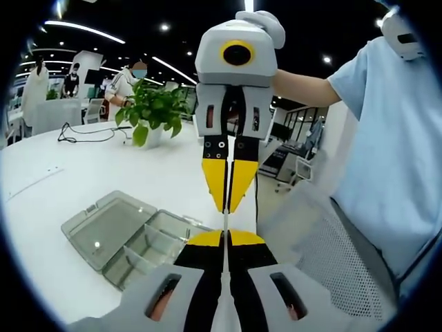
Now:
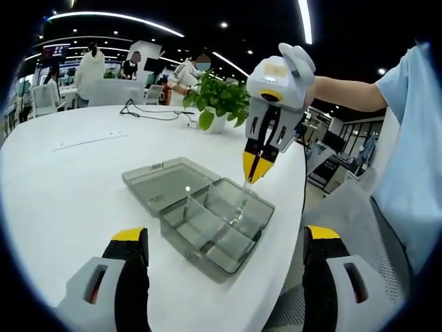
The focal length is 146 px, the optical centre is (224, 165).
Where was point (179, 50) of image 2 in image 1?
[119, 58]
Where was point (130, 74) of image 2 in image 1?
[70, 89]
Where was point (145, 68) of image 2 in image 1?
[86, 81]
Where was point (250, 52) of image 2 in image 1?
[189, 53]
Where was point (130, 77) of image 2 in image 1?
[70, 93]
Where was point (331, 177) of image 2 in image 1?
[282, 165]
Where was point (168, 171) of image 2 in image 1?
[105, 210]
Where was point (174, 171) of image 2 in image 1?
[108, 210]
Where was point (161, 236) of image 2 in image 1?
[116, 289]
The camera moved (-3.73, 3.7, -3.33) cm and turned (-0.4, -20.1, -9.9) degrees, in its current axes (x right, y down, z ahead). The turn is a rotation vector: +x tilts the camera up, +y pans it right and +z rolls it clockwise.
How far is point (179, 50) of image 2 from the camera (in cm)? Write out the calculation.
Same point in image 1: (119, 58)
Lens distortion: too large to triangulate
Estimated depth ≈ 389.4 cm
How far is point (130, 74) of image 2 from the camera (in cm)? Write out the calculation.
Same point in image 1: (70, 89)
Lens distortion: too large to triangulate
Estimated depth ≈ 252.4 cm
